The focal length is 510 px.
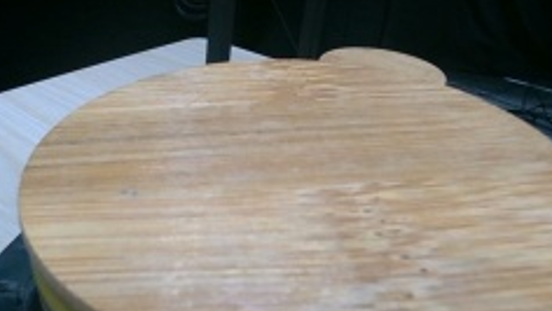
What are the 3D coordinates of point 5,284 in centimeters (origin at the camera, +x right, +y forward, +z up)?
(-4.1, 7.2, -2.0)

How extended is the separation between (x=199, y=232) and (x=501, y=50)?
2320 millimetres

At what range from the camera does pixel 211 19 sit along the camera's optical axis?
0.27 m

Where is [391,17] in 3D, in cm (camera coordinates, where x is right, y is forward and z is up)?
(35.2, 166.6, 42.4)

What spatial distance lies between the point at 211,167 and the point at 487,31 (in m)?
2.31

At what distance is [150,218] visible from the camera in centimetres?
6.1

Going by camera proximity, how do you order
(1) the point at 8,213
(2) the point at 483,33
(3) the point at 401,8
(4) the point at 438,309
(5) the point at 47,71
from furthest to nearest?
(2) the point at 483,33 → (3) the point at 401,8 → (5) the point at 47,71 → (1) the point at 8,213 → (4) the point at 438,309

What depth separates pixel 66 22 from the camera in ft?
4.34

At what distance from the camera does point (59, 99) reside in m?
0.46

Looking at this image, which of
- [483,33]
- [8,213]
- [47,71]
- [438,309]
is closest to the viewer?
[438,309]

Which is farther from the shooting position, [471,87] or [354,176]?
[471,87]

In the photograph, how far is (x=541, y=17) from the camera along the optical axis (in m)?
2.01

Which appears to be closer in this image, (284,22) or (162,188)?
(162,188)

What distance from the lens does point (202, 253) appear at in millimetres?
57

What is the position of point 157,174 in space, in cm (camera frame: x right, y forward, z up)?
(-1.6, 6.9, -0.3)

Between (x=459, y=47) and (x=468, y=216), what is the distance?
2.36 m

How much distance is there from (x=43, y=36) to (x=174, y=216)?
1.38 meters

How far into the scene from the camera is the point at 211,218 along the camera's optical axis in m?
0.06

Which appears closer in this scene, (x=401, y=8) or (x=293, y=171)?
(x=293, y=171)

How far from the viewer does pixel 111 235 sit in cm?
5.8

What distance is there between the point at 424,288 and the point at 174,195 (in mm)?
32

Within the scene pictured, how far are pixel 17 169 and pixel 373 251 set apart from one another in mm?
352

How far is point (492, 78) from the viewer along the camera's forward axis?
2212mm
